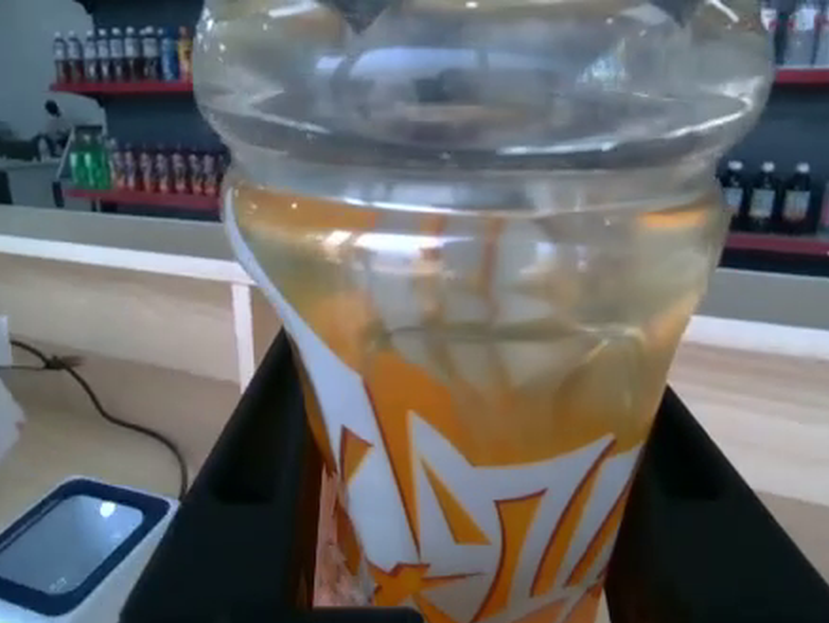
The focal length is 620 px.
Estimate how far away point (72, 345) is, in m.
0.734
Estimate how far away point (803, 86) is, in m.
1.551
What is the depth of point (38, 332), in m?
0.753
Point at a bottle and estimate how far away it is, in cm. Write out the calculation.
Position in the image: (797, 190)
Edge pixels: (795, 165), (795, 233)
Apparent size = 233 − 165 = 68 px
True size ≈ 16.8 cm
Distance = focal length × true size / apparent size = 620 × 16.8 / 68 = 153.2 cm
